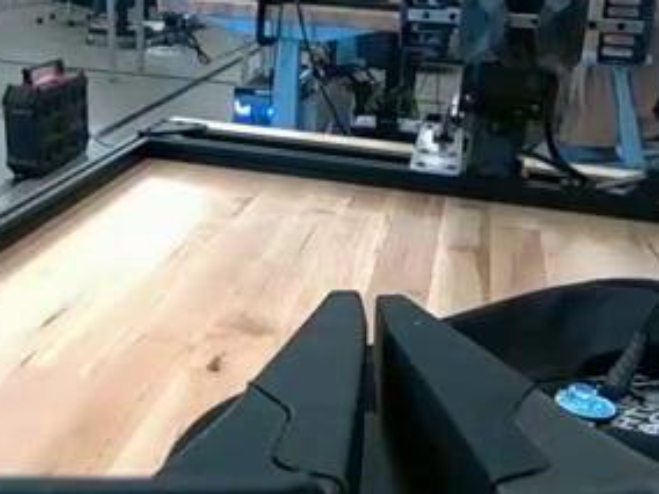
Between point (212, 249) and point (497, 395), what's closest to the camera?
point (497, 395)
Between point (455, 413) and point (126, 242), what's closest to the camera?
point (455, 413)
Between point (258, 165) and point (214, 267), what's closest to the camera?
point (214, 267)
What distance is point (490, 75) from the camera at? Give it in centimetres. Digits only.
70.6
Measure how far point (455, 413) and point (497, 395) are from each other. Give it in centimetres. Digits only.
0.5
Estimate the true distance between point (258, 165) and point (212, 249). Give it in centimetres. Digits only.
20.3
